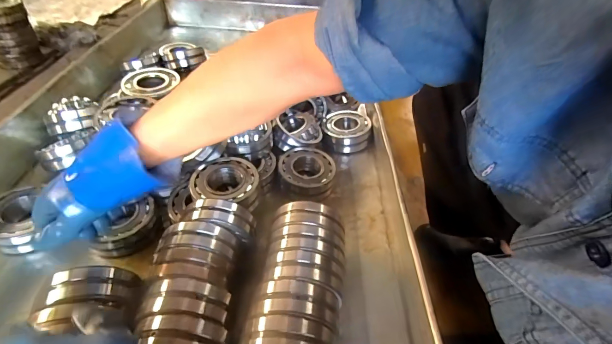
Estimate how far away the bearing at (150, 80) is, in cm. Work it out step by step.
Edge pixels: (121, 79), (178, 84)
Physical span ≈ 12.2 cm
Span in the image = √((178 − 121)² + (84 − 79)²) = 57 px
Focal length ≈ 320 px
Depth = focal length × physical span / span in the image = 320 × 12.2 / 57 = 68.5 cm
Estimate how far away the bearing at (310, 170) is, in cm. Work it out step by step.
Edge pixels: (278, 173), (336, 173)
Physical span ≈ 12.1 cm
Span in the image = 336 − 278 = 58 px
Depth = focal length × physical span / span in the image = 320 × 12.1 / 58 = 66.8 cm
